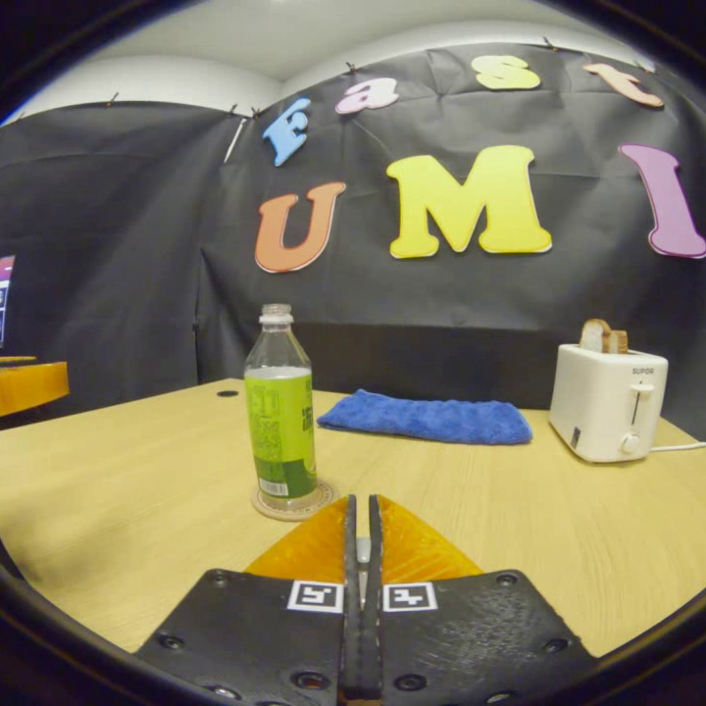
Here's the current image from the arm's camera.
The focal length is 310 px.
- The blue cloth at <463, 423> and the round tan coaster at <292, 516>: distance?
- 13.4 inches.
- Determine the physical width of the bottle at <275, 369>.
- 2.1 inches.
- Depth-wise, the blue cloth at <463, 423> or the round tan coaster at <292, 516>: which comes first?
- The round tan coaster.
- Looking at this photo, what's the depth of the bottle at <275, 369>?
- 9.5 inches.
